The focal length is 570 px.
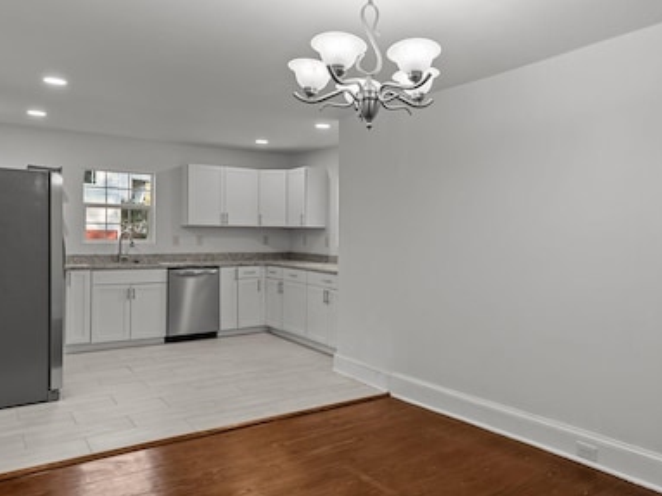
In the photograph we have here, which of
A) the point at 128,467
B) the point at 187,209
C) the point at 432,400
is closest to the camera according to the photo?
the point at 128,467

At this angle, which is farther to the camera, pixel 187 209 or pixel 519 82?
pixel 187 209

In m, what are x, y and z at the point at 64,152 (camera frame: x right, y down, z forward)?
(-2.87, -1.03, 6.64)

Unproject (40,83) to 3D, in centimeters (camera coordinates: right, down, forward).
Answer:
(-211, -120, 451)

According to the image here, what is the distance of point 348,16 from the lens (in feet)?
9.52

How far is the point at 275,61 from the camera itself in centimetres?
368

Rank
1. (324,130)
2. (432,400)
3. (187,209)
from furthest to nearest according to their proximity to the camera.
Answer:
(187,209), (324,130), (432,400)

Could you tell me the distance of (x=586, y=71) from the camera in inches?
123

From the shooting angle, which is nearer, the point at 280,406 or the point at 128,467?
the point at 128,467

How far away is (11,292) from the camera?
437 centimetres

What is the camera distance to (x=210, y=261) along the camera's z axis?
7.55m

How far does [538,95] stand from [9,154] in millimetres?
5440

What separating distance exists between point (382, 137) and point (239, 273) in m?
3.21

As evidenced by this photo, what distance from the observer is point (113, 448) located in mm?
3496

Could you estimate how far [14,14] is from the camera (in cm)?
313

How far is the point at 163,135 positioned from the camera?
263 inches

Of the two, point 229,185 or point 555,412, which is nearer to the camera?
point 555,412

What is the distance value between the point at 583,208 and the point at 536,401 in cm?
123

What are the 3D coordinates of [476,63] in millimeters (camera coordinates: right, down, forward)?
(898, -1133, 3463)

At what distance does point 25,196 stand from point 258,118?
80.8 inches

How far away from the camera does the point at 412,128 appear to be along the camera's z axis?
14.3 ft

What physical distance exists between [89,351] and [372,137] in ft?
12.7

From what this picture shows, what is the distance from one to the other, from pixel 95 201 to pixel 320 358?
10.7ft
